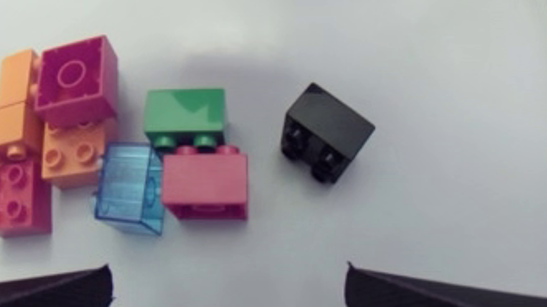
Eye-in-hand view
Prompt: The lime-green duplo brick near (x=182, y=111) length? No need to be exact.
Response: 3cm.

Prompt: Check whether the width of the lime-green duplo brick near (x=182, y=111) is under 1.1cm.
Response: No.

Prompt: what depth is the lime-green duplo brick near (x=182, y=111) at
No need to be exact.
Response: 14cm.

